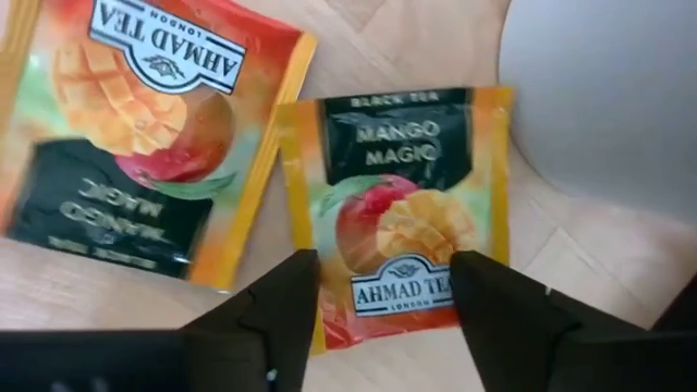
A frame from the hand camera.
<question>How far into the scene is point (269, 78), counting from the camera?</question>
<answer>Close to 96mm.</answer>
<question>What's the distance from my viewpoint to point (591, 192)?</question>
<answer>Depth: 104mm.</answer>
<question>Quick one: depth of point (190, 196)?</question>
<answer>Estimated at 98mm.</answer>
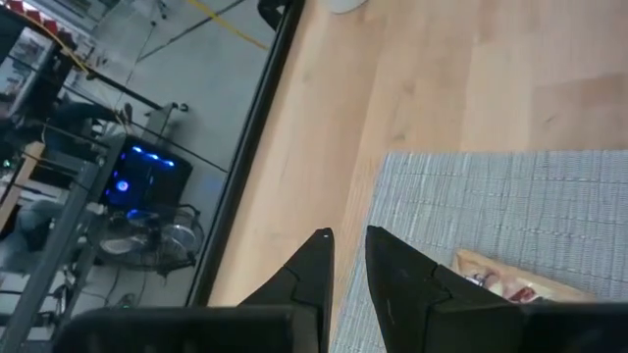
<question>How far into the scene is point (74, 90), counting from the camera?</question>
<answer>Close to 2301mm.</answer>
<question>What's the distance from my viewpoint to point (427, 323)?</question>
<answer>Depth: 59mm.</answer>
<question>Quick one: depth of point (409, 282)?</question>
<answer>Estimated at 67mm.</answer>
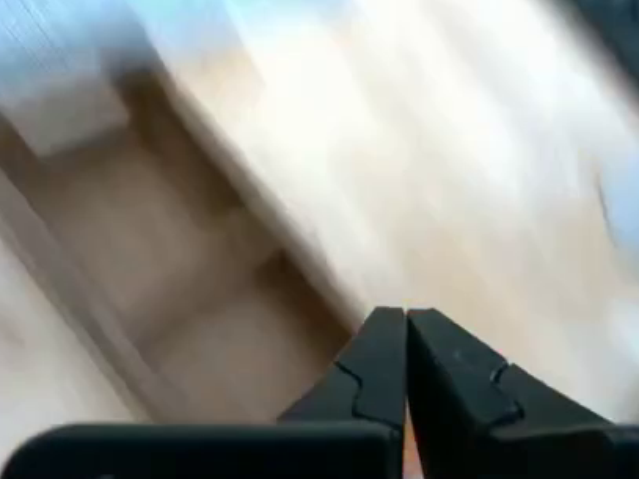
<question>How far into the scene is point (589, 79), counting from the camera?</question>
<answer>Close to 413mm.</answer>
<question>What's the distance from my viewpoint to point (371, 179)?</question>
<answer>Depth: 287mm.</answer>
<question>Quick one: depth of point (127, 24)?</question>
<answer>Estimated at 271mm.</answer>
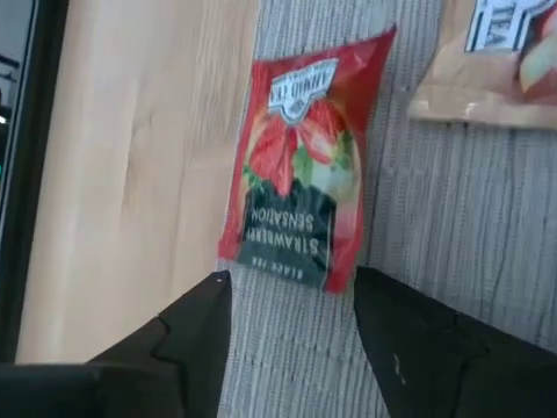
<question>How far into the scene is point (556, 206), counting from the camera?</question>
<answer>Close to 75mm.</answer>
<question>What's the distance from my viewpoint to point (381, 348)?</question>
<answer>Depth: 88mm.</answer>
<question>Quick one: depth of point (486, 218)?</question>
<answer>Estimated at 81mm.</answer>
